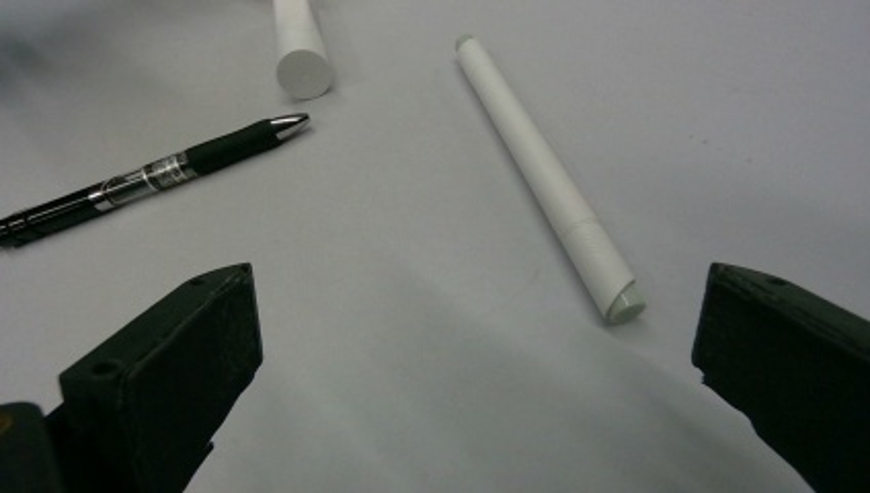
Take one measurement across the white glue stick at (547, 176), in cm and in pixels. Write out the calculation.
Actual size ≈ 1.3 cm
Edges: (529, 187), (563, 168)
Size in the image = sqrt((563 - 529)^2 + (187 - 168)^2) = 39 px
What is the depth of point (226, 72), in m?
0.242
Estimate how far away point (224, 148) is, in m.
0.190
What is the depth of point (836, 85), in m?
0.161
